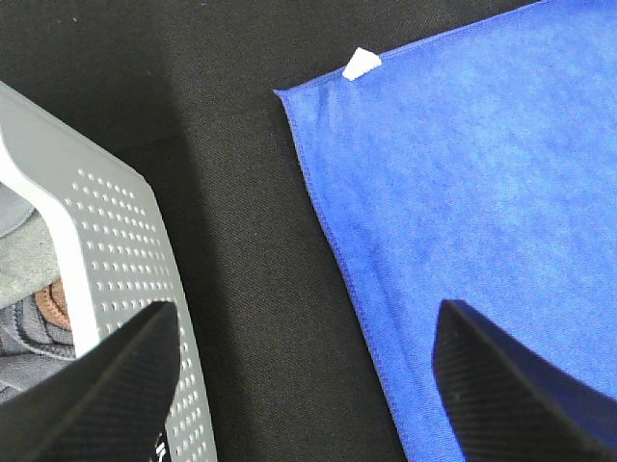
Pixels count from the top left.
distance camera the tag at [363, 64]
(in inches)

14.5

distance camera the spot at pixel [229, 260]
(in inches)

14.0

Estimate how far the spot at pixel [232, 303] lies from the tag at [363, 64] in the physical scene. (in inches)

8.1

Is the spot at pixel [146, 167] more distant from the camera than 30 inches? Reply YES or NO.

NO

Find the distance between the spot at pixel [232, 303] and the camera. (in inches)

13.8

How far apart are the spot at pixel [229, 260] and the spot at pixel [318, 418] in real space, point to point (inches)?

5.0

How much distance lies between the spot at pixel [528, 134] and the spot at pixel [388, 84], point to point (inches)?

4.3

